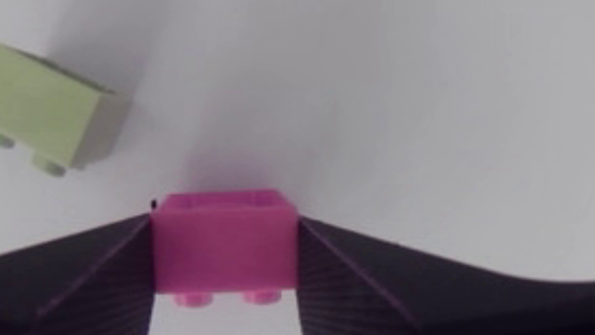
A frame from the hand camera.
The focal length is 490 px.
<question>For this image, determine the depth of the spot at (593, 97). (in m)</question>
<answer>~0.148 m.</answer>
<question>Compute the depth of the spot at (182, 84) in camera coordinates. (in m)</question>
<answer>~0.133 m.</answer>
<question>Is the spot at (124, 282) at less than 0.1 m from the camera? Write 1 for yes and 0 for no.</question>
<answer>1</answer>
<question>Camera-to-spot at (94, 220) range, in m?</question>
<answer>~0.134 m.</answer>
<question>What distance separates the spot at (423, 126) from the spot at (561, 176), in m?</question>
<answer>~0.056 m.</answer>
